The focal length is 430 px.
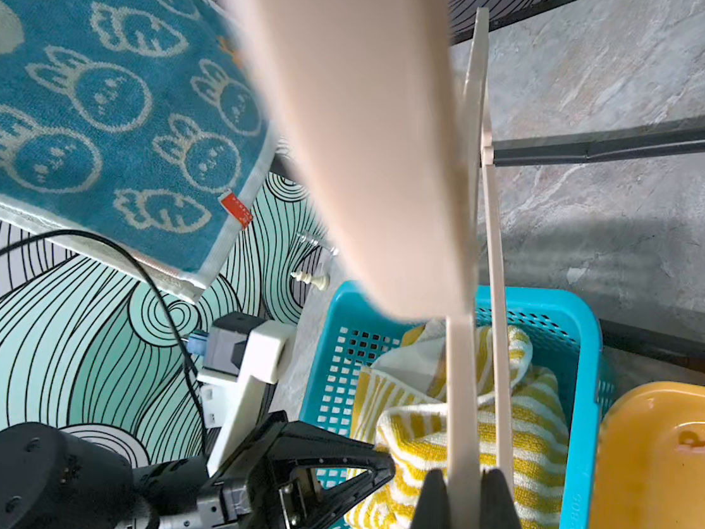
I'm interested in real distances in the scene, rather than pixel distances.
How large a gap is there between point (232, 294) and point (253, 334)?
1.908 feet

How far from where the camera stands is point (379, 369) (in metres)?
0.435

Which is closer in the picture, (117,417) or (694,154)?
(694,154)

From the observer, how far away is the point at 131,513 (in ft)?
0.985

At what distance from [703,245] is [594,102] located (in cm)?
19.2

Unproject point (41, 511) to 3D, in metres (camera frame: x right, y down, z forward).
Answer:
(-0.147, 0.113, 0.259)

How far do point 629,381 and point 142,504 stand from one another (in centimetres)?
33.8

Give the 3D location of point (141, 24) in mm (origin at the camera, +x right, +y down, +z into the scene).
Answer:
(-164, -183, 394)

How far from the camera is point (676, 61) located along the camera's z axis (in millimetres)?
331

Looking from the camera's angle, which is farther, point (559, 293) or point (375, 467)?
point (375, 467)

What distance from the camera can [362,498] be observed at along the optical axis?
0.980 ft

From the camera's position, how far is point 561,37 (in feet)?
1.515

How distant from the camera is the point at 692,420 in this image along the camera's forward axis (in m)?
0.248

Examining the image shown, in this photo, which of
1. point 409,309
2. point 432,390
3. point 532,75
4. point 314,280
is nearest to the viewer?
point 409,309

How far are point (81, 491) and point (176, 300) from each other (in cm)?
56.3

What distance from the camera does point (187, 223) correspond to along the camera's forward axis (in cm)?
41.8

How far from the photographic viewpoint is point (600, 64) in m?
0.403
